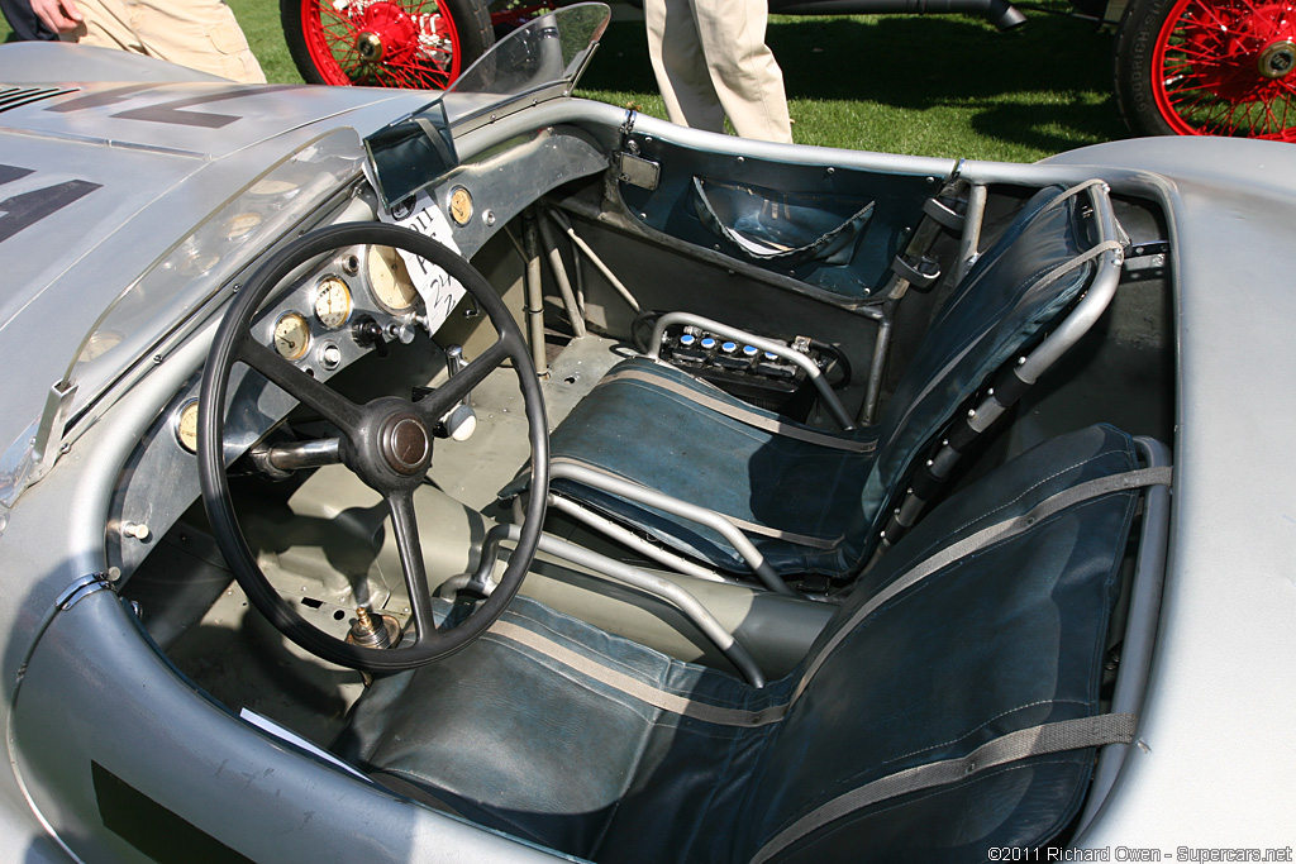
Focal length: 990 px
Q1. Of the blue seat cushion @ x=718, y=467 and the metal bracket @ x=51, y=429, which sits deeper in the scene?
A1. The blue seat cushion is further.

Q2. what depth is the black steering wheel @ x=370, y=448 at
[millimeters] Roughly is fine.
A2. It's 923 mm away.

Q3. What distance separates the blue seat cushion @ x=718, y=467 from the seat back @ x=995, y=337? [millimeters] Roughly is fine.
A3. 438 mm or so.

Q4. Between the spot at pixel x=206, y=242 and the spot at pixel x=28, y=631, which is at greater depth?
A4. The farther one is the spot at pixel x=206, y=242.

